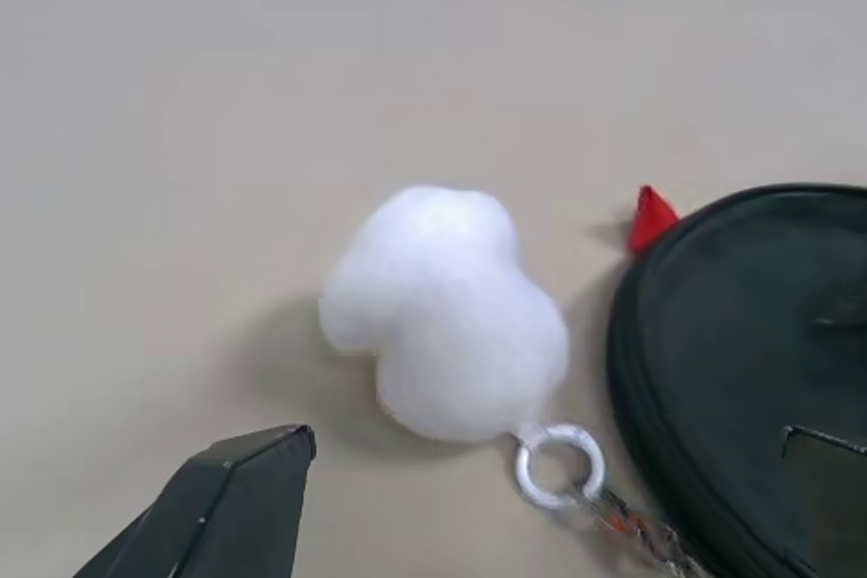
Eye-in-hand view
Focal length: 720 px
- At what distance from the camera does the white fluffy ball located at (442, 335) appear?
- 15.9cm
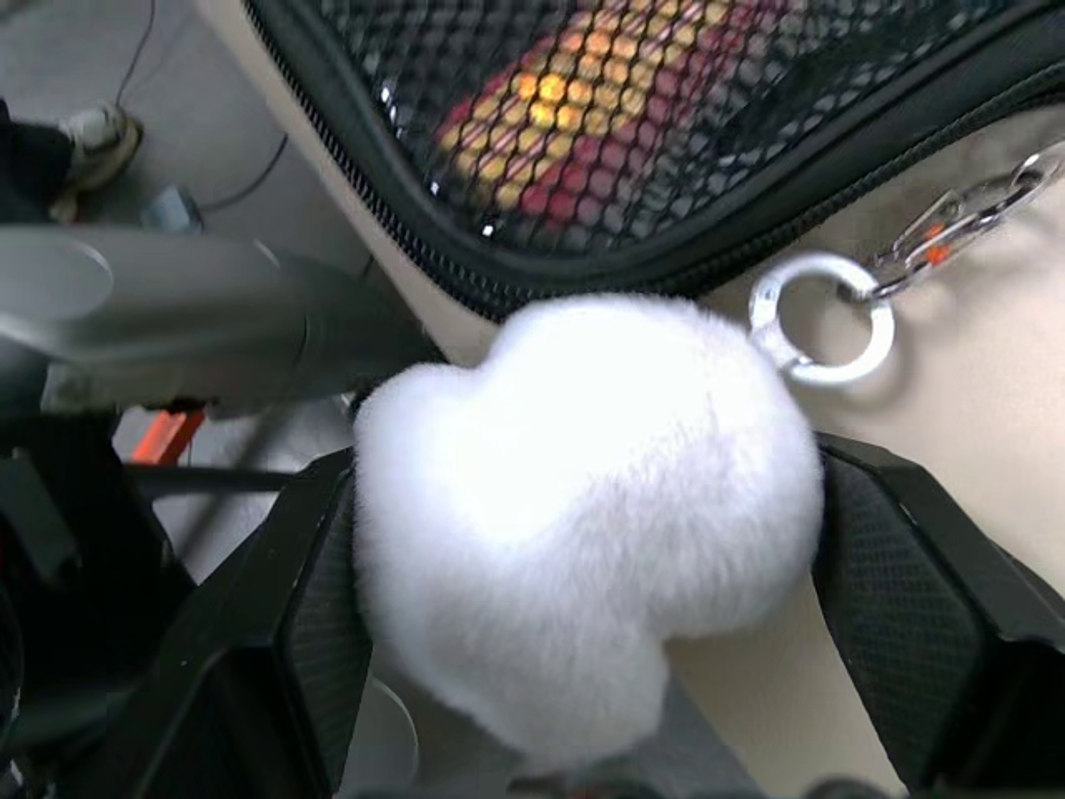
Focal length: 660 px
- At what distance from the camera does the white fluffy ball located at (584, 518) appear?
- 7.1cm
